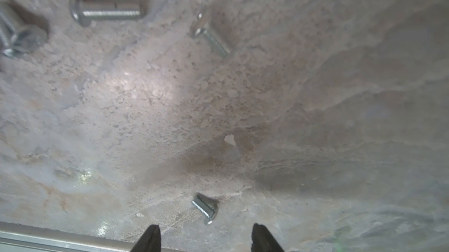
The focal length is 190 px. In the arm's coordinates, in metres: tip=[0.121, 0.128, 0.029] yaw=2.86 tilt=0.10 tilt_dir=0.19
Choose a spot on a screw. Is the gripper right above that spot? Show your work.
Screw: at (86, 10)
Where the gripper would land: (210, 194)
Offset right in the picture ≈ -0.045 m
Offset up in the picture ≈ 0.089 m
Picture right, in the arm's axes = (cos(yaw), sin(yaw)) = (cos(2.86), sin(2.86)) = (-0.961, 0.278)
Picture up, in the arm's axes = (-sin(yaw), cos(yaw)) = (-0.278, -0.961)
Move = offset right · picture right + offset up · picture up = -0.045 · (-0.961, 0.278) + 0.089 · (-0.278, -0.961) = (0.019, -0.098) m
Goal = tip + move = (0.121, 0.128) + (0.019, -0.098) = (0.140, 0.030) m
Length of the move = √(0.019² + (-0.098)²) = 0.100 m
Lined up (within 0.02 m)? 0.100 ≥ 0.02, so no
